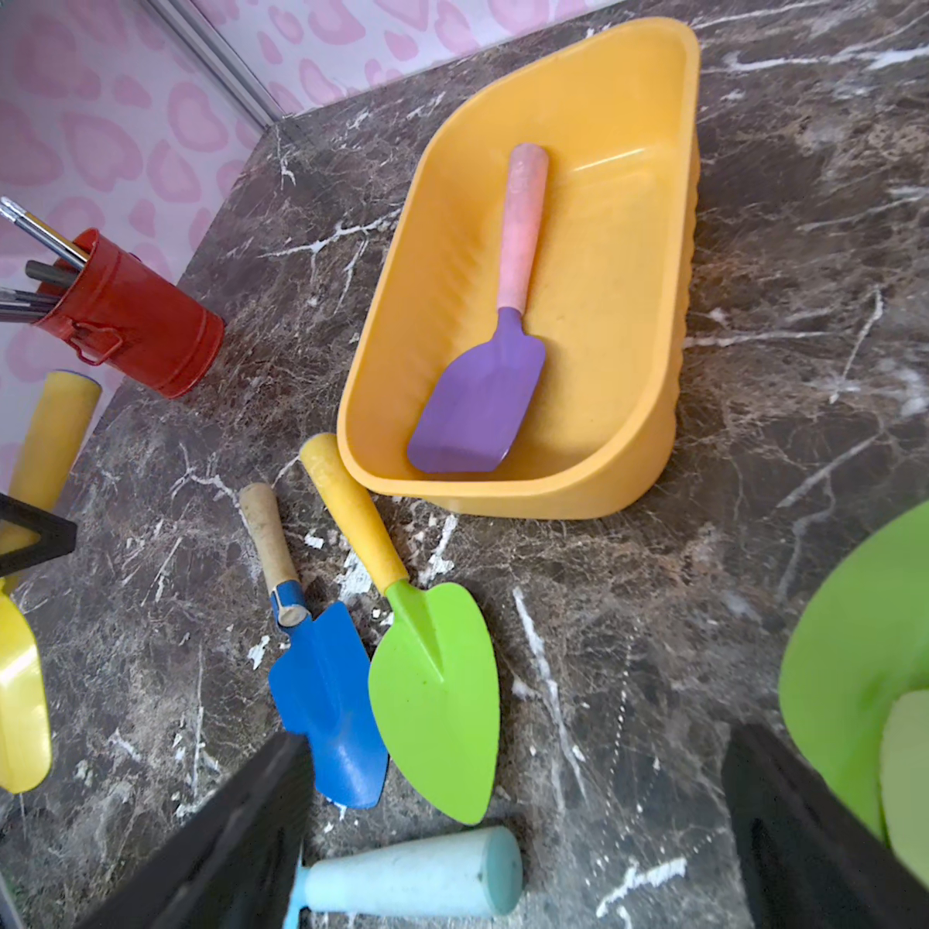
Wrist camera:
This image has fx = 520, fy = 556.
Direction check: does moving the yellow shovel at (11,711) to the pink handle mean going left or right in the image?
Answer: Right
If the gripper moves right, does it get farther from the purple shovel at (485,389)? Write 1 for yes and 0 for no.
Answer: 1
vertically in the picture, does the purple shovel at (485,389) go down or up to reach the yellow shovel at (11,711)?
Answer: Down
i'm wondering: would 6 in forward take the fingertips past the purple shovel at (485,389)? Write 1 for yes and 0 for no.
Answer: 0
